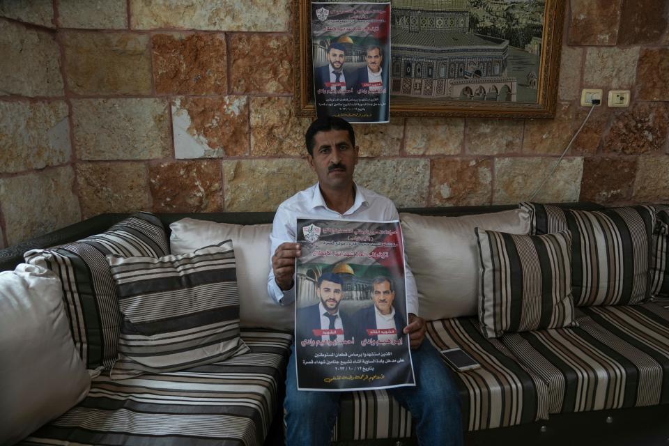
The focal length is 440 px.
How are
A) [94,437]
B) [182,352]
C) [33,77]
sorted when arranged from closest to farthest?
1. [94,437]
2. [182,352]
3. [33,77]

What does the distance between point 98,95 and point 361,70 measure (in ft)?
3.81

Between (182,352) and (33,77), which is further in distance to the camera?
(33,77)

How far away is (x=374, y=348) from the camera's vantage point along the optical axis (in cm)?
127

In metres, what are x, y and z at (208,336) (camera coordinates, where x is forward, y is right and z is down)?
(1.47, -0.42, 0.37)

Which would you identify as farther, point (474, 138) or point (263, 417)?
point (474, 138)

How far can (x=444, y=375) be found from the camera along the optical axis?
1.34 metres

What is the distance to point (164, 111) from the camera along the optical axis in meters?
1.97

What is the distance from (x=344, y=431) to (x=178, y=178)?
1331mm

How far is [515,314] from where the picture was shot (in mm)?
1688

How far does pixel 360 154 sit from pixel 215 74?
29.2 inches

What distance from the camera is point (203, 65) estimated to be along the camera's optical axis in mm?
1941

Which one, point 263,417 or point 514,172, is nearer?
point 263,417

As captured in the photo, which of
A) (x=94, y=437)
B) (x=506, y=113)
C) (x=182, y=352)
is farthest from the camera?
(x=506, y=113)

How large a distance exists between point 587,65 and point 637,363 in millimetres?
1432

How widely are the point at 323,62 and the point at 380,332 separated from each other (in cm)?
125

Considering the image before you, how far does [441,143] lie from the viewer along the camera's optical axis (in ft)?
7.10

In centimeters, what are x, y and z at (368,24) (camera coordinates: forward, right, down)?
(196, 15, -88)

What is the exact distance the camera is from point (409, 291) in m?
1.58

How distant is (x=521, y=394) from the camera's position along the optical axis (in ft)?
4.63

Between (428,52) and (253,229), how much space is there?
1136mm

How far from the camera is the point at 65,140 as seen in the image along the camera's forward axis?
193cm

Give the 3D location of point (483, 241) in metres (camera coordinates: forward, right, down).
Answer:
(1.72, 0.58, 0.07)
